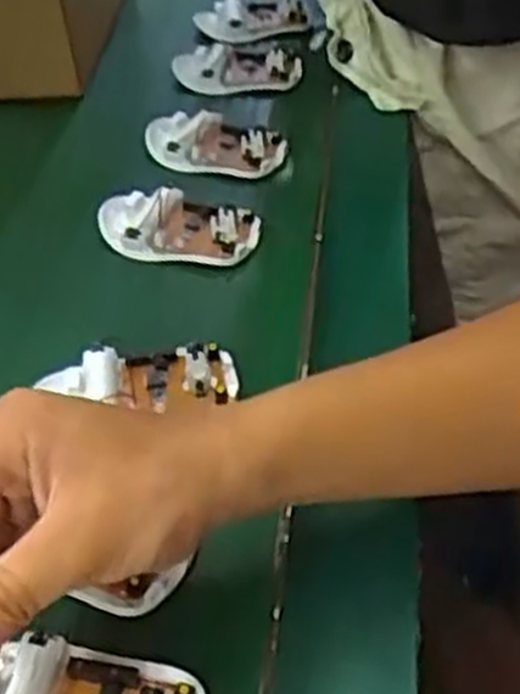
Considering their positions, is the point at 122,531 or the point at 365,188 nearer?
the point at 122,531

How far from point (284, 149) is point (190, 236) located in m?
0.121

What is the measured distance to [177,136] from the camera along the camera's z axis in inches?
25.60

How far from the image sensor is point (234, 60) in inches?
29.06

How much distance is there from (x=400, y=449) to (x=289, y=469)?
0.142 feet

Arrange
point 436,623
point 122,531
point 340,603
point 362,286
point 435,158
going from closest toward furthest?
1. point 122,531
2. point 340,603
3. point 362,286
4. point 435,158
5. point 436,623

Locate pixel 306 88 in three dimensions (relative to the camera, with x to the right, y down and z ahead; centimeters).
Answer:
(3.5, -19.9, 73.8)

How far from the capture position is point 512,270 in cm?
77.4

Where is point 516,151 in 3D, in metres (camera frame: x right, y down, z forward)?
(0.190, -0.145, 0.719)

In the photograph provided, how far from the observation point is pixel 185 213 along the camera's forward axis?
1.933 ft

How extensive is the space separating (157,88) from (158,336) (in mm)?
203

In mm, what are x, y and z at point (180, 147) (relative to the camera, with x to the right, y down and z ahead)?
(-53, -133, 646)

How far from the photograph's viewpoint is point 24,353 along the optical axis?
0.721 meters

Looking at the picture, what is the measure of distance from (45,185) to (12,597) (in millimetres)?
415

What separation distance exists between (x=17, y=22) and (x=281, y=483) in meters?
0.489

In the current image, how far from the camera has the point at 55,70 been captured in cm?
72.0

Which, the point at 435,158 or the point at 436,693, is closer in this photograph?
the point at 435,158

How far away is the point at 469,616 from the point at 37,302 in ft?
2.093

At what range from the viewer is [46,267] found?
699 millimetres

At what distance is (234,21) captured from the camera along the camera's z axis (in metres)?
0.796

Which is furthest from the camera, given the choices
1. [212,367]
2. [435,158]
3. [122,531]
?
[435,158]

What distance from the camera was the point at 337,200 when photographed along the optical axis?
62.9 cm

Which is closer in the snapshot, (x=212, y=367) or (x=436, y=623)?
(x=212, y=367)
